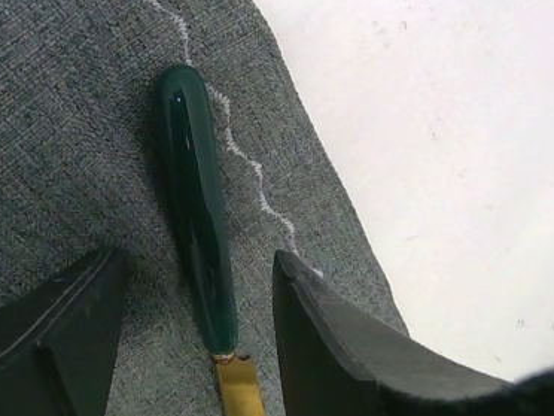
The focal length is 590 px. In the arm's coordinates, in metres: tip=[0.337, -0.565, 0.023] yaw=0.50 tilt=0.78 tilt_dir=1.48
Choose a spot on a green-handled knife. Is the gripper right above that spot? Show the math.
Green-handled knife: at (192, 173)
Where the gripper would land: (192, 256)
Offset right in the image ~ -0.002 m
Offset up in the image ~ 0.023 m
Image right, in the arm's axes = (cos(yaw), sin(yaw)) = (cos(0.50), sin(0.50)) = (0.878, 0.479)
Image up, in the arm's axes = (-sin(yaw), cos(yaw)) = (-0.479, 0.878)
Move = offset right * image right + offset up * image up = -0.002 * (0.878, 0.479) + 0.023 * (-0.479, 0.878) = (-0.013, 0.019) m
New position = tip + move = (0.337, -0.565) + (-0.013, 0.019) = (0.324, -0.546) m
Length of the move = sqrt((-0.013)**2 + 0.019**2) = 0.023 m
Lined up (within 0.02 m)? 0.023 >= 0.02, so no
